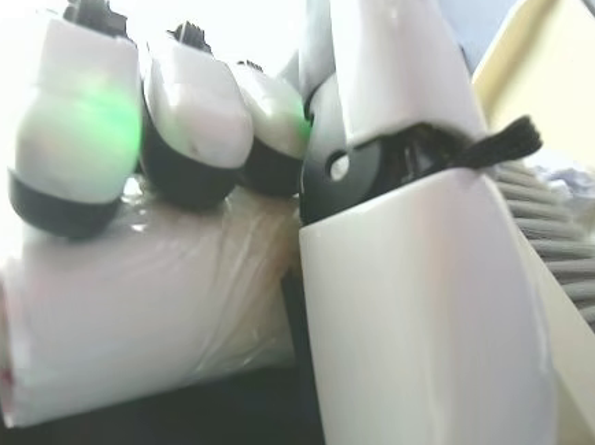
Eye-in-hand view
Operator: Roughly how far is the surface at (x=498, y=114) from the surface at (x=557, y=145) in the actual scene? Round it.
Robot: 0.05 m
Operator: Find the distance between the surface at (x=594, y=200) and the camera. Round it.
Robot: 0.23 m
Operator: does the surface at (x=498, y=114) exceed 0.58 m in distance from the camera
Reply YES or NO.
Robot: NO
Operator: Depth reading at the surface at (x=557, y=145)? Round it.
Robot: 0.25 m
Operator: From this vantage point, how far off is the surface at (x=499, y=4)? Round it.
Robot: 0.26 m
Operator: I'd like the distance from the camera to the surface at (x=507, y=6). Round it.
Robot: 0.26 m
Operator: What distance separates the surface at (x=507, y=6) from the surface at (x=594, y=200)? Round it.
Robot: 0.11 m
